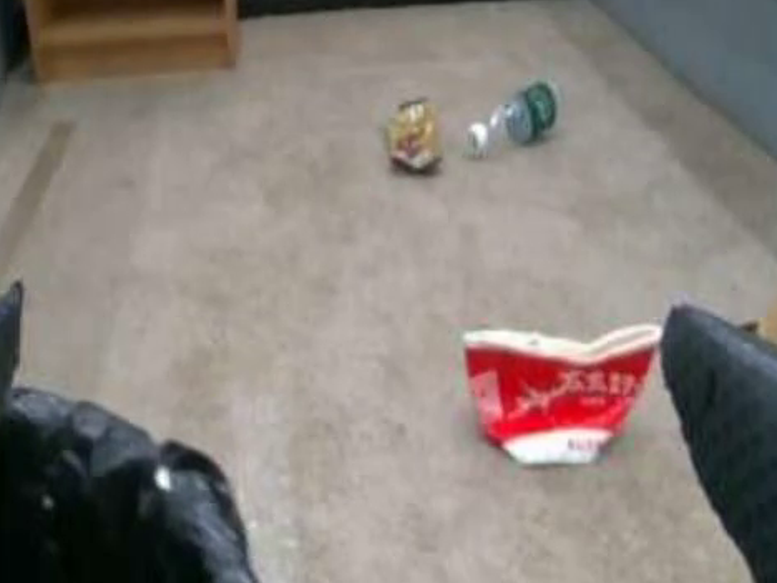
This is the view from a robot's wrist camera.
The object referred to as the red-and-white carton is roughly 0.15 m long.
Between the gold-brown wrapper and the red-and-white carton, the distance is 0.61 m.
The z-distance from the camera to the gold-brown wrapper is 1.25 m.
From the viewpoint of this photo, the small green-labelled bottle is 1.22 m away.
